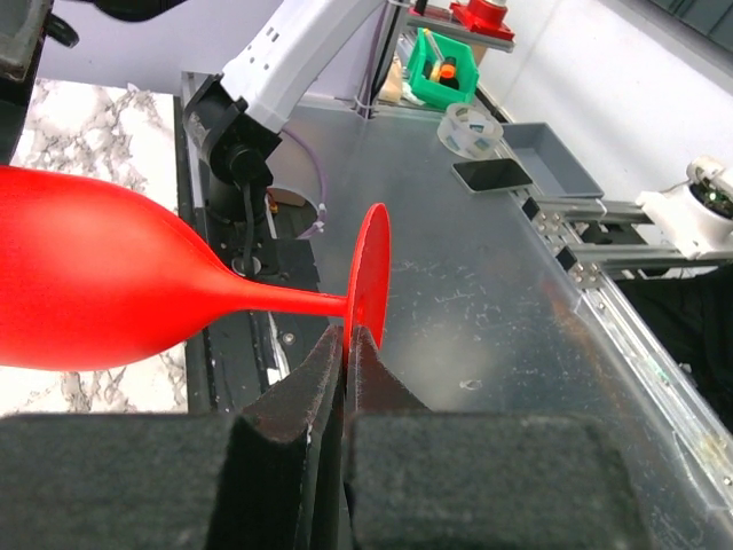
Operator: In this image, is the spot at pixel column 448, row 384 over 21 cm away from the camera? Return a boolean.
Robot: true
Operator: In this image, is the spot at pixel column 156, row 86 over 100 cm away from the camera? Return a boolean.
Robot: false
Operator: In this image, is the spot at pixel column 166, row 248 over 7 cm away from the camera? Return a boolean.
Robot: true
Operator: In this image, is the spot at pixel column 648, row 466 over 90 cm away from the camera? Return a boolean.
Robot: false
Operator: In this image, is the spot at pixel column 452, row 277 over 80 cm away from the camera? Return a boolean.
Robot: false
